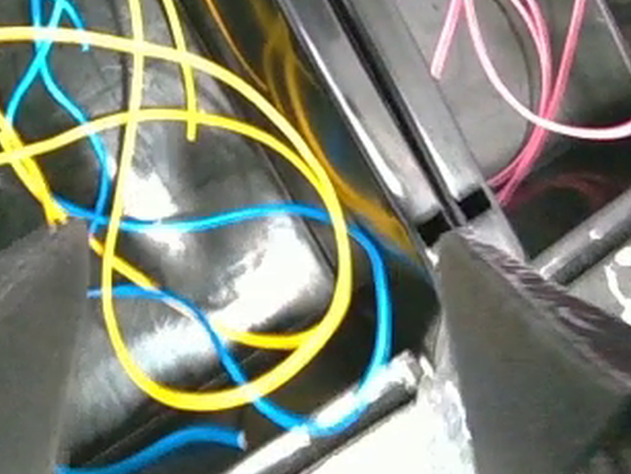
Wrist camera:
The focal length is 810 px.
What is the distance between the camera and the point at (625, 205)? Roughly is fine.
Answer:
22 centimetres
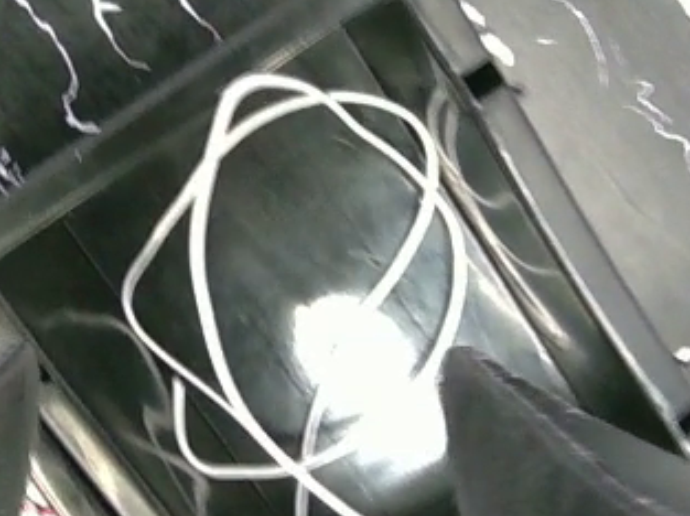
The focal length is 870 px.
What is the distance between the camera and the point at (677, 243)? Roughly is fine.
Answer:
28 centimetres
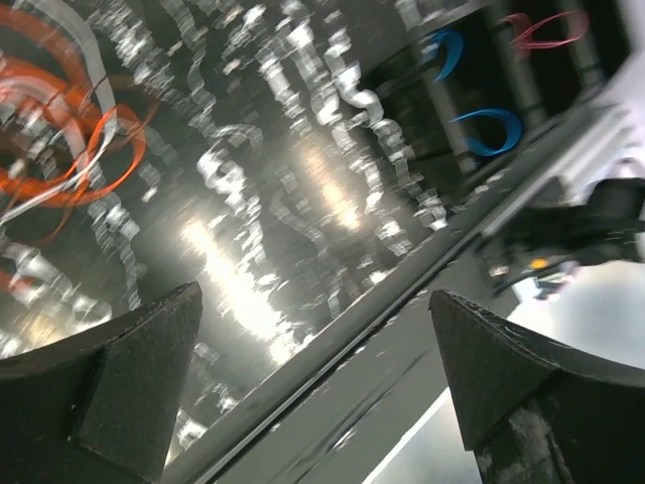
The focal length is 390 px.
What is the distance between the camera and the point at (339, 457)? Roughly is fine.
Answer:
40 centimetres
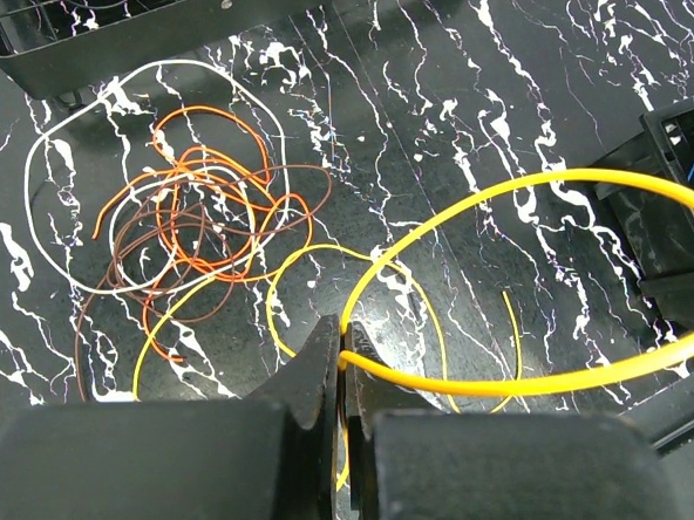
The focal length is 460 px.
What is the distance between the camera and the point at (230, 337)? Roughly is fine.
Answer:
33 centimetres
